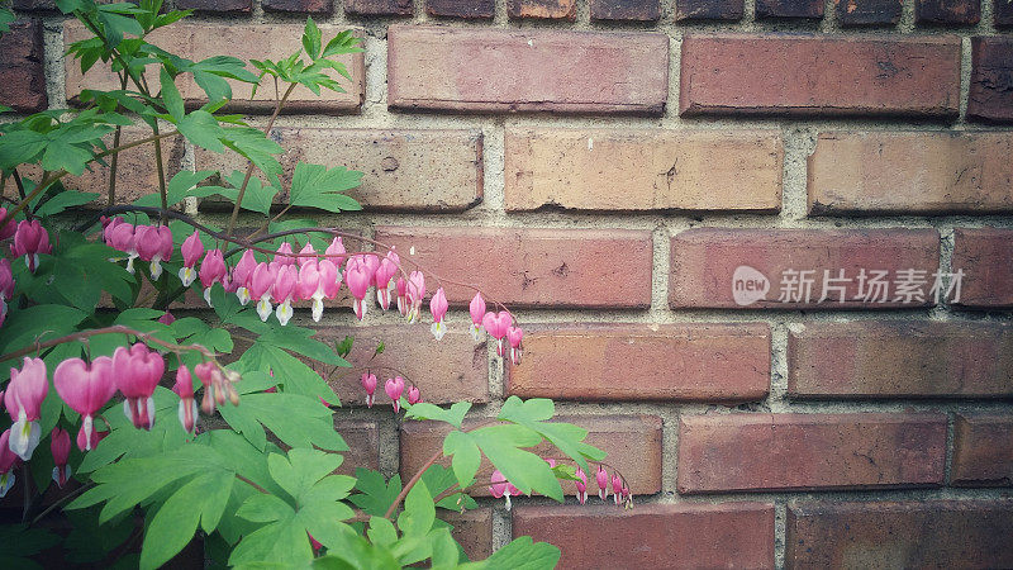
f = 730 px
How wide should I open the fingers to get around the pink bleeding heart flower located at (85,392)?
approximately 2.3 cm
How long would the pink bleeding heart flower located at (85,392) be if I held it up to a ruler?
approximately 3.6 cm
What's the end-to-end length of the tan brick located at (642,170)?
approximately 18.7 cm
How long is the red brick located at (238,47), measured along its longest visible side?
approximately 19.9 cm
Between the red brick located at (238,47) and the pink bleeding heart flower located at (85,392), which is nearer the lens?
the pink bleeding heart flower
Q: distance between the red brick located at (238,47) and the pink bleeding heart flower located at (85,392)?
approximately 27.5 cm
